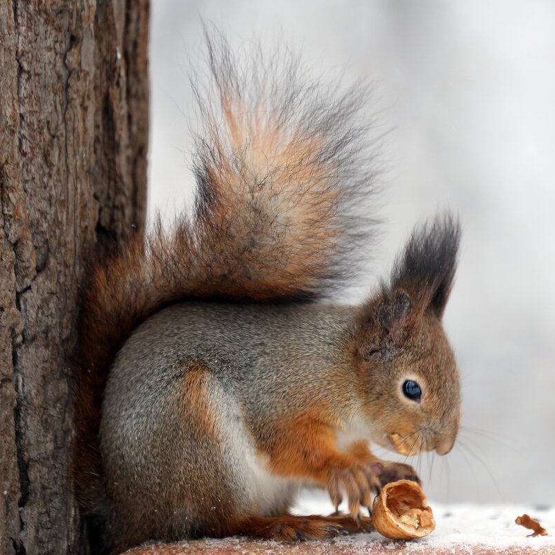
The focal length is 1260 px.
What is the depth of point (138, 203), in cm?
76.2
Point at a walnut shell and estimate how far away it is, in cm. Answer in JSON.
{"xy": [403, 511], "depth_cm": 64.6}
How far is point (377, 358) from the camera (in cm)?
72.6
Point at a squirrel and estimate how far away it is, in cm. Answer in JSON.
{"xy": [261, 331], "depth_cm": 70.7}
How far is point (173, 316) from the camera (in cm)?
69.7
